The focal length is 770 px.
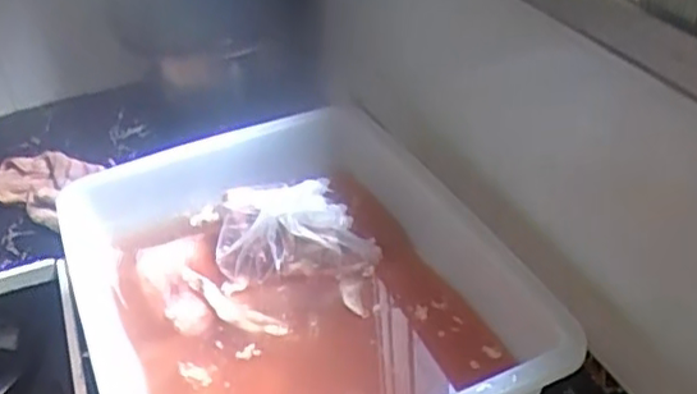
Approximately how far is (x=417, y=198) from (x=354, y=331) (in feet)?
0.568

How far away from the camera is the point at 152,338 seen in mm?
789

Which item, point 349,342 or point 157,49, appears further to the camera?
point 157,49

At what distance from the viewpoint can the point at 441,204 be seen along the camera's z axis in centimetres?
84.1

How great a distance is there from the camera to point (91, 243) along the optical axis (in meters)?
0.892

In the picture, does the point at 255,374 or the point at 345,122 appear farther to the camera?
the point at 345,122

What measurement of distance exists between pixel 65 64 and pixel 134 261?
329 millimetres

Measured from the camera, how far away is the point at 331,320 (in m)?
0.787

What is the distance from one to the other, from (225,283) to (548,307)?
36.7 centimetres

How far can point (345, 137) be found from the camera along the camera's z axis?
0.856m

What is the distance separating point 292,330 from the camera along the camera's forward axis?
0.775 metres

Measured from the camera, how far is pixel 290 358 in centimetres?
75.7

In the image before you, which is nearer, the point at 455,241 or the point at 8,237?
the point at 455,241

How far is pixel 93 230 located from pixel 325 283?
0.290 m

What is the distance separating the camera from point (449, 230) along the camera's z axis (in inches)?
34.01

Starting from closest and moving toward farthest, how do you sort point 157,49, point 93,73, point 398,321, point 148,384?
point 148,384
point 157,49
point 93,73
point 398,321

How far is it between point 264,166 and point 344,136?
0.107 meters

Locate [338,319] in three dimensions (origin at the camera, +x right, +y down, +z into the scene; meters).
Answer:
(-0.010, 0.125, 0.788)

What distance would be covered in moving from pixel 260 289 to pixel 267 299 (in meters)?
0.014

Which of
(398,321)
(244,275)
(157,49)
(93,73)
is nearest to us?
(244,275)

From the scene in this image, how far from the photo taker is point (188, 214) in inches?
35.50

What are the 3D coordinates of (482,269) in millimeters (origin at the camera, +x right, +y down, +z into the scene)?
(154, 83, 880)

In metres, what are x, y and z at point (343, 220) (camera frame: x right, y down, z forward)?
(-0.005, 0.025, 0.819)
